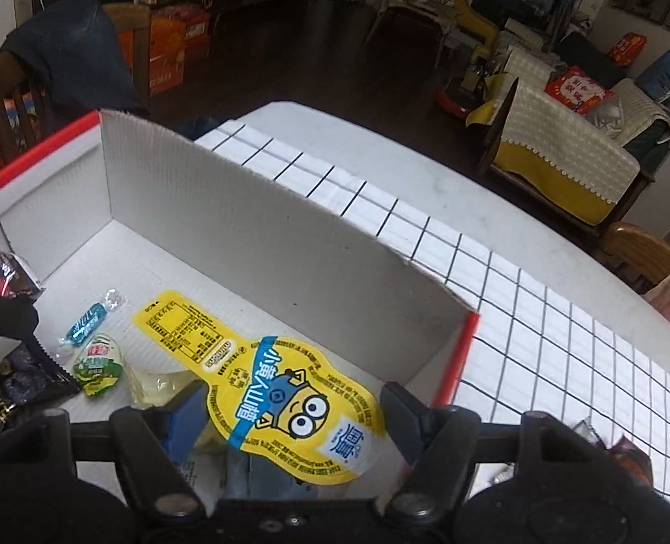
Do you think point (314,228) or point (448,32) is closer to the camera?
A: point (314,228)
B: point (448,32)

A

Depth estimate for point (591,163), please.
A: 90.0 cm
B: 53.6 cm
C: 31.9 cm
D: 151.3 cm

D

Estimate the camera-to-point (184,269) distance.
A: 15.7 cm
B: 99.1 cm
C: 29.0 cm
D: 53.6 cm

C

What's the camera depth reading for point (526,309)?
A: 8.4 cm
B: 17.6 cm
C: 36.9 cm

C

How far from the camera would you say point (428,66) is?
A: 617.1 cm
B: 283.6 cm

B

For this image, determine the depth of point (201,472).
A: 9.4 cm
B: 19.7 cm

B

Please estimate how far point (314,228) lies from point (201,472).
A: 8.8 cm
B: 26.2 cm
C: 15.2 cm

C

